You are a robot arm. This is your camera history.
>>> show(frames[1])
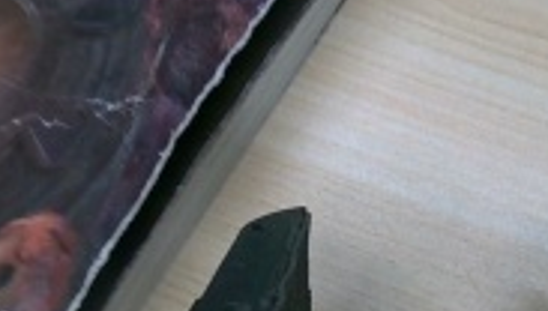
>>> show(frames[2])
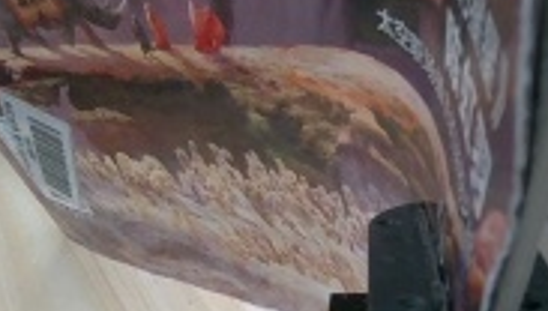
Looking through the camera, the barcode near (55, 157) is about 0.184 m away.
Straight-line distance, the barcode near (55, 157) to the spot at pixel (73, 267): 0.050 m.
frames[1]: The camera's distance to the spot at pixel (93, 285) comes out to 0.113 m.
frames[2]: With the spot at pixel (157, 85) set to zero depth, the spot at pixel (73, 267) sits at 0.098 m.
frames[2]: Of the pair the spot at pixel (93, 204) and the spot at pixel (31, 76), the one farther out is the spot at pixel (93, 204).
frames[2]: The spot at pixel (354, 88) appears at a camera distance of 0.089 m.
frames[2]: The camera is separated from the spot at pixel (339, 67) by 0.089 m.
